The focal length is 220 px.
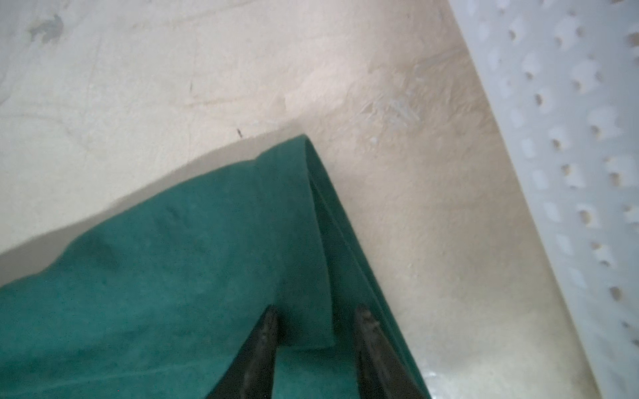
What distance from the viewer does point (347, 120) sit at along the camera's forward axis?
0.108m

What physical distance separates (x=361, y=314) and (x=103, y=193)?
0.140 meters

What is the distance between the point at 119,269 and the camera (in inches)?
4.05

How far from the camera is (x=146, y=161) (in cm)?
11.7

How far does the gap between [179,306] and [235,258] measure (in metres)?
0.034

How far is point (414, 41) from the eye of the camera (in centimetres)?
10.9

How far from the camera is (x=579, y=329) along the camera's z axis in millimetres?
84

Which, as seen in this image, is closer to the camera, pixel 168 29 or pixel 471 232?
pixel 471 232

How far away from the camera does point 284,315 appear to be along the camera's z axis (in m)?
0.095

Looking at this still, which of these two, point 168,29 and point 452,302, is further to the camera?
point 168,29

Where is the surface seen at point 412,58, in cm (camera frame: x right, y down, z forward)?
(4.7, -6.3, 10.8)

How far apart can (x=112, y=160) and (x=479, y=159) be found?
18.2cm

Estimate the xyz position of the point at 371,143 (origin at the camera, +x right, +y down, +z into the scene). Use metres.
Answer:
(0.026, -0.024, 0.106)

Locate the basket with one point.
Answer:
[570, 138]

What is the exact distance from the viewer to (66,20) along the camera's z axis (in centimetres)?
12.9

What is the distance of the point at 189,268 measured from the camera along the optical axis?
4.07 inches

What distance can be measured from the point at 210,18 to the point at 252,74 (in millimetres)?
40
